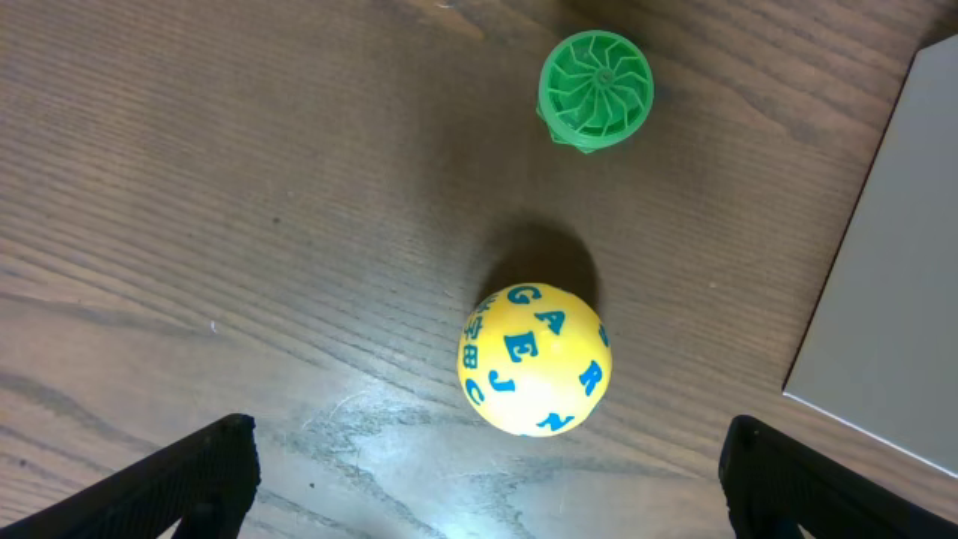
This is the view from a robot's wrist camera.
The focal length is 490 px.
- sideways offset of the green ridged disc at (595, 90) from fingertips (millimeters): right: 51
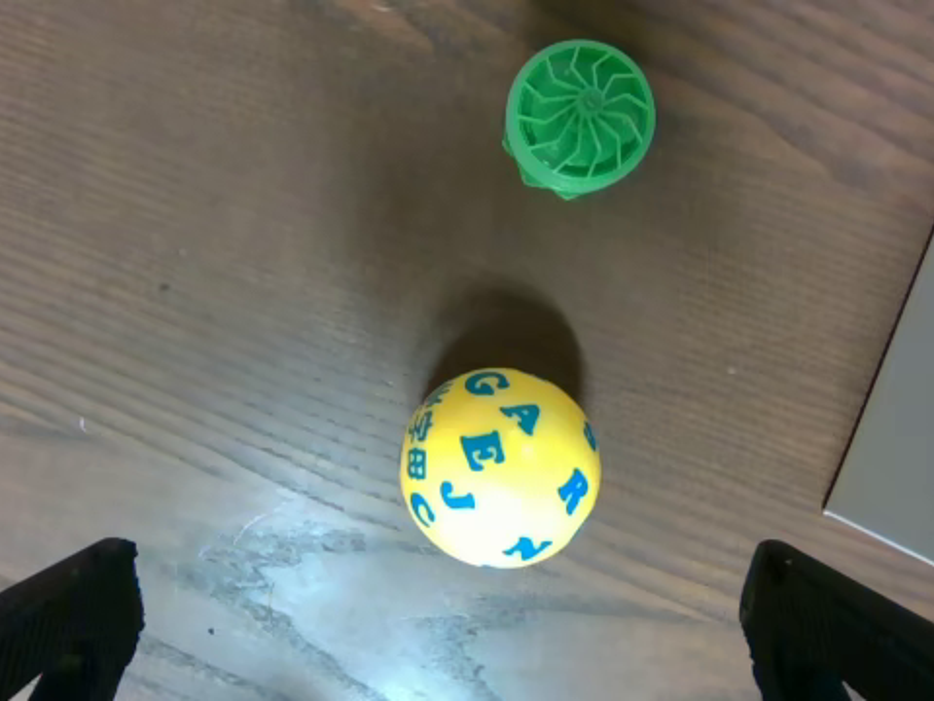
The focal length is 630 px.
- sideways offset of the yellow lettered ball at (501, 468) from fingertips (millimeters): right: 20
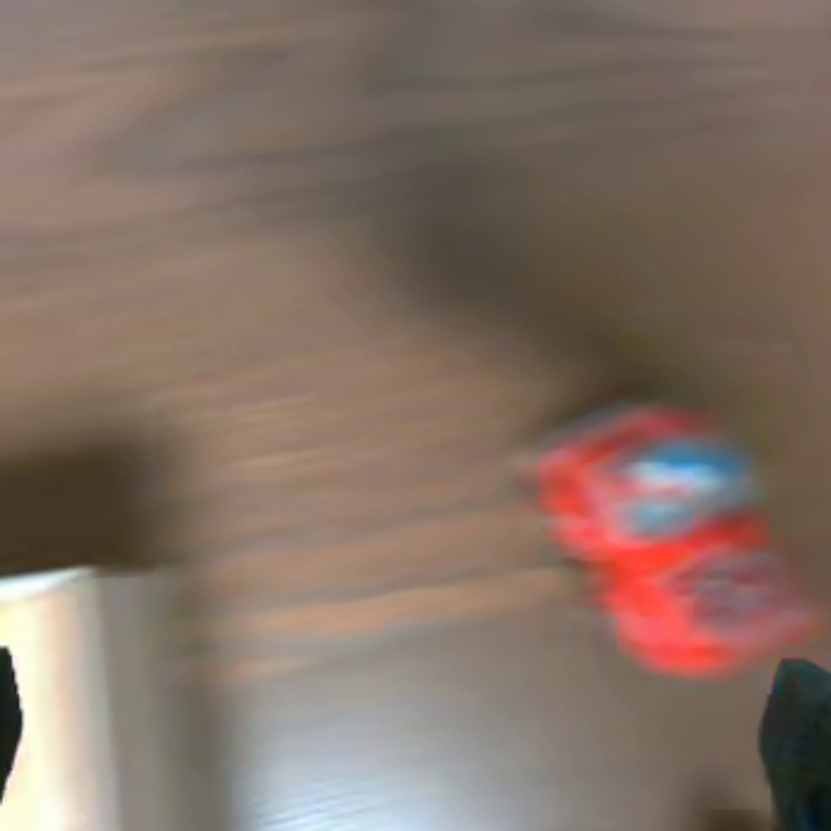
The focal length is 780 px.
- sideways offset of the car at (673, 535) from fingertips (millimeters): right: 103
